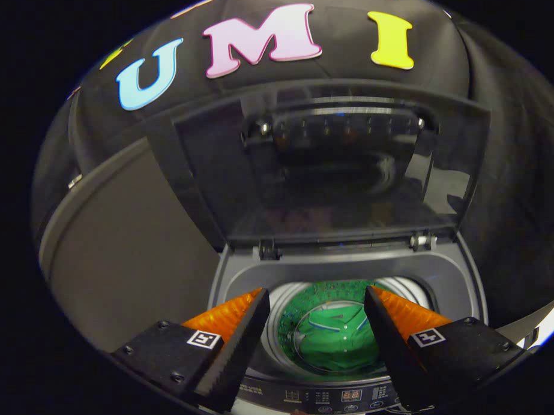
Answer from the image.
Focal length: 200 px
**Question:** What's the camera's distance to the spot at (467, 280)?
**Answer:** 15.1 cm.

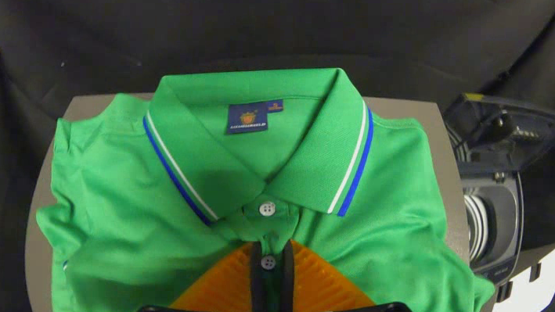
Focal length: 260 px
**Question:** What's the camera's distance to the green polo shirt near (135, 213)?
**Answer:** 14.4 cm.

